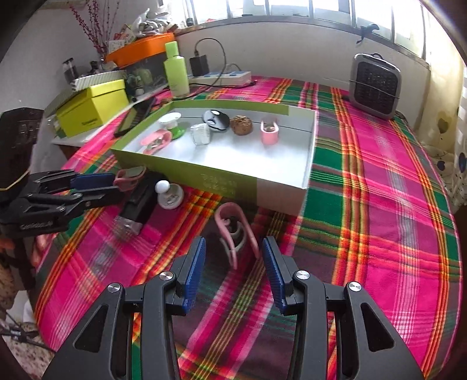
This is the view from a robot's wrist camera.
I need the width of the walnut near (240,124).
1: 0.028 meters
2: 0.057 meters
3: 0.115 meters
1

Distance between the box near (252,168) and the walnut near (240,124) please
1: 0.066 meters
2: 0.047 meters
1

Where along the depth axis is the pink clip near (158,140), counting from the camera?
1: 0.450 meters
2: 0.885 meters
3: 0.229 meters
3

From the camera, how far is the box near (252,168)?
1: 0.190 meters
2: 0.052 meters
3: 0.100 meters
1

